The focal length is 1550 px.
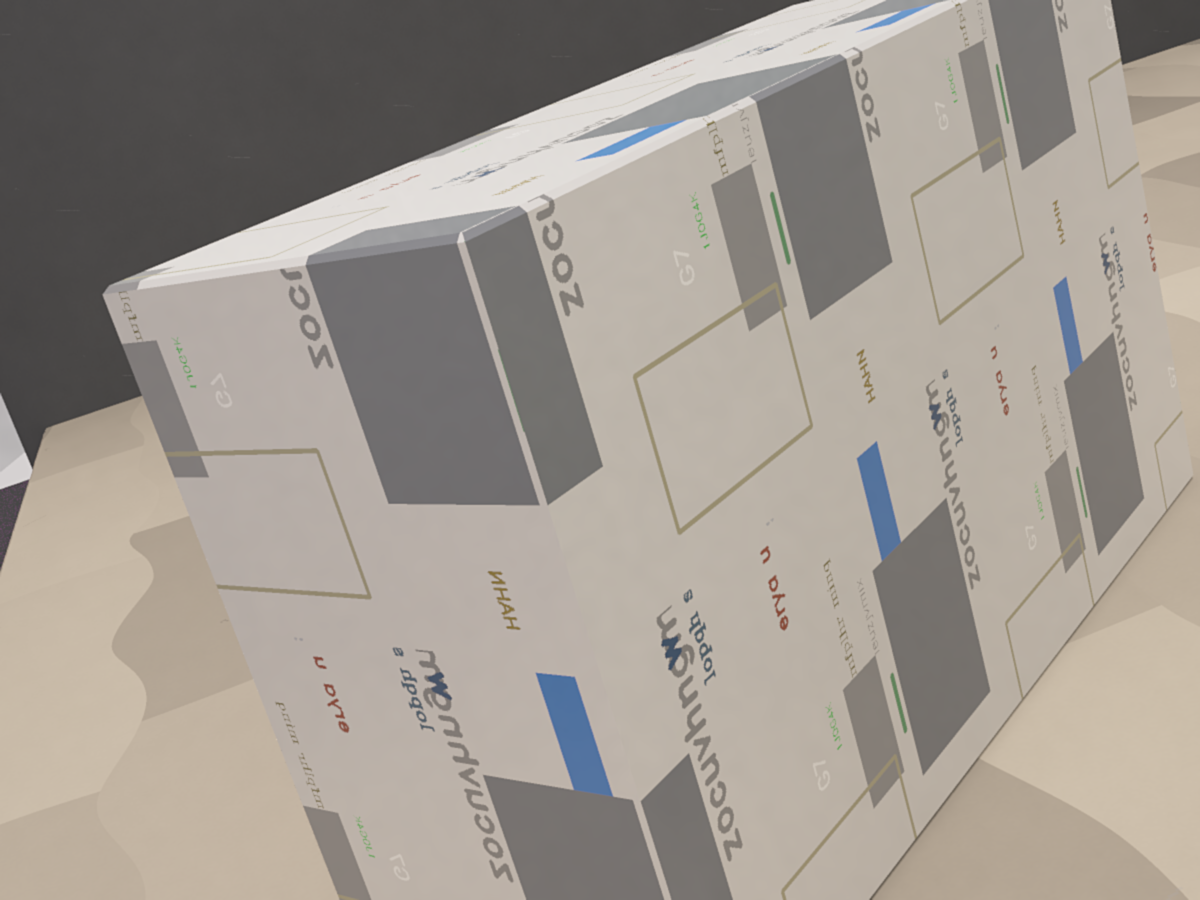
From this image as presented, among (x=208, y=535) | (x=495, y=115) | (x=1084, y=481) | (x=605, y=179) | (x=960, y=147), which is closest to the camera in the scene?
(x=605, y=179)

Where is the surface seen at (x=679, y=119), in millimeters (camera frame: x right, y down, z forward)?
(9, -39, 185)

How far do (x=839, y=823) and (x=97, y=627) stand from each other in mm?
255

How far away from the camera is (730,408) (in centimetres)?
18.2

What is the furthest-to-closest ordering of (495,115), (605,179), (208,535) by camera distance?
(495,115)
(208,535)
(605,179)

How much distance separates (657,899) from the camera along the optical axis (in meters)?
0.173

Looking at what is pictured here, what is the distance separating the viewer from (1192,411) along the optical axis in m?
0.329

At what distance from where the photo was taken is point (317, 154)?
66.8 centimetres

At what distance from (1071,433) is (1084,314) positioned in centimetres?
2.1

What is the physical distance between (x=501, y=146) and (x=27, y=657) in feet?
0.789

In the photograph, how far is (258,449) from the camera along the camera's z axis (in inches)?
7.21

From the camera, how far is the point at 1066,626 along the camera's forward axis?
0.252 metres

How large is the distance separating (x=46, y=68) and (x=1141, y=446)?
19.80 inches

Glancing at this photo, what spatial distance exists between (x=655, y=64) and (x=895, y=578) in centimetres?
10.6

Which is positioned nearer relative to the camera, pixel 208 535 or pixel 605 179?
pixel 605 179

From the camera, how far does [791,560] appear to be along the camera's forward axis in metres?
0.191

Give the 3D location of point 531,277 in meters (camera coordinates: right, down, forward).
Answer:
(-0.007, -0.017, 0.156)

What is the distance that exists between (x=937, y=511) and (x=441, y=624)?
0.080m

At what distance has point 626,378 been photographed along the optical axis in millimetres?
167

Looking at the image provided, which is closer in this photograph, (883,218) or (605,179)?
(605,179)

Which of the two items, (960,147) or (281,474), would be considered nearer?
(281,474)

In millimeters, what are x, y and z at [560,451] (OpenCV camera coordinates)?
(-4, 0, 159)

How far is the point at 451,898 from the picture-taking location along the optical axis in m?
0.199
